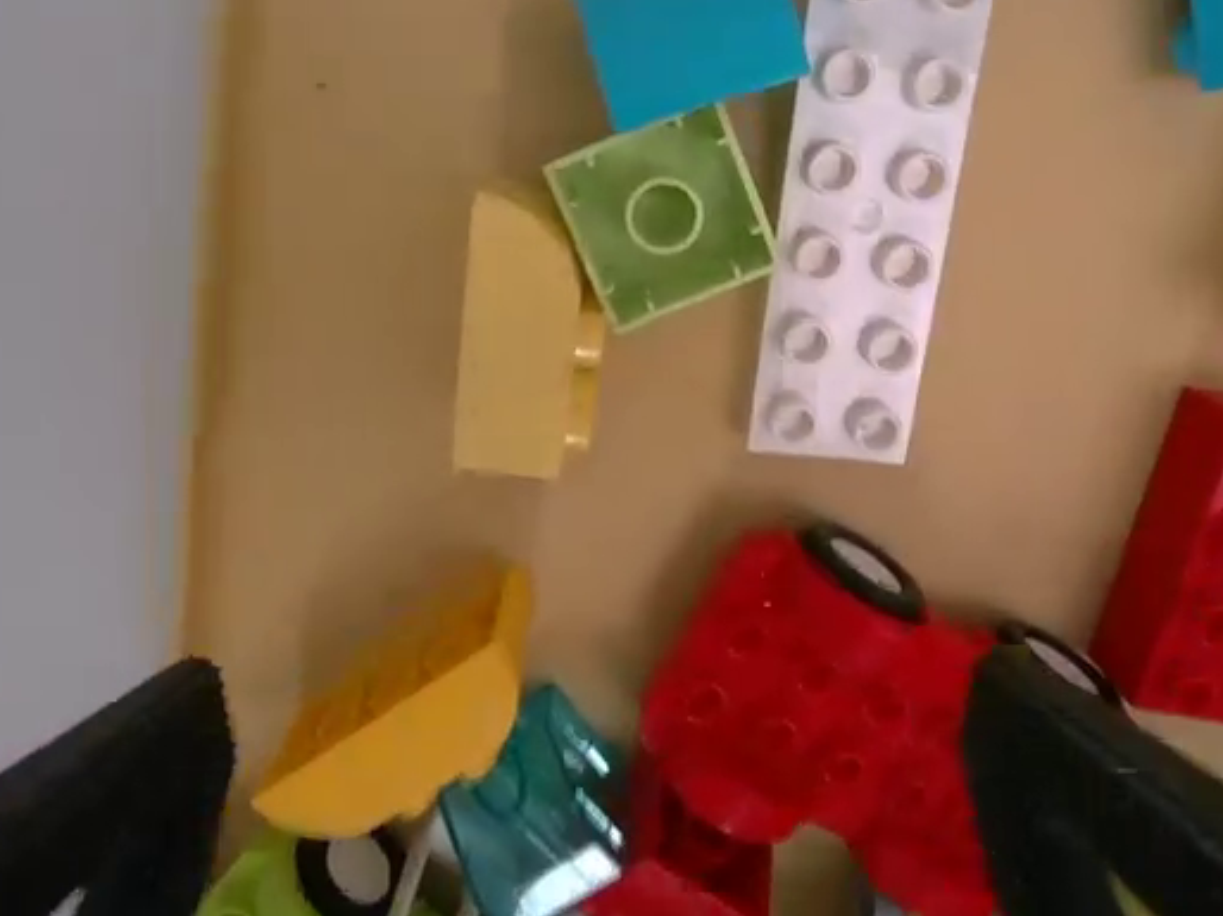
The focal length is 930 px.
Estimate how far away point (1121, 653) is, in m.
0.20
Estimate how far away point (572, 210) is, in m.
0.16
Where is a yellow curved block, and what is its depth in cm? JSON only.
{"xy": [417, 717], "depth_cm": 18.4}
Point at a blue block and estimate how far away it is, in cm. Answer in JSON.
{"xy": [686, 8], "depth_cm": 15.0}
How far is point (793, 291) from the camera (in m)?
0.18
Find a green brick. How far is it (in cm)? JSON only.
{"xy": [660, 205], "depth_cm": 16.4}
